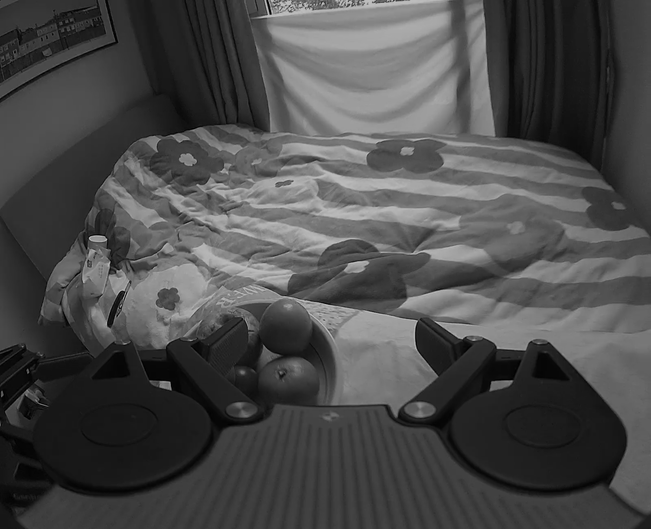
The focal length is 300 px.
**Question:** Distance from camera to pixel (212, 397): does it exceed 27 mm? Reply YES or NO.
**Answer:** YES.

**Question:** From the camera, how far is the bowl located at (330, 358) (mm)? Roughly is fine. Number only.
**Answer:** 276

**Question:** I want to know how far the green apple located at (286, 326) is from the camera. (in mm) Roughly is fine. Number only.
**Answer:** 279

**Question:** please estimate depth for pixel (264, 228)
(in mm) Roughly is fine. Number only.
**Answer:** 839

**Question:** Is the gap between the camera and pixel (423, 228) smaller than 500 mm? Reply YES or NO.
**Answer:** NO.

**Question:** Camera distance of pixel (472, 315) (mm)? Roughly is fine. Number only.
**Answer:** 514

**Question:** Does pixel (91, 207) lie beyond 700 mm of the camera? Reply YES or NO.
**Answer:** YES.

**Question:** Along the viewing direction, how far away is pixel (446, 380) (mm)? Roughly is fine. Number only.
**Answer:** 69

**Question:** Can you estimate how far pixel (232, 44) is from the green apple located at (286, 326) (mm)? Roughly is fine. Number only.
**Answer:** 1422

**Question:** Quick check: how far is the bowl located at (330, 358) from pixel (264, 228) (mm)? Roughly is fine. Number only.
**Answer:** 616

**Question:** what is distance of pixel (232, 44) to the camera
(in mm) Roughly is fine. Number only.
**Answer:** 1136

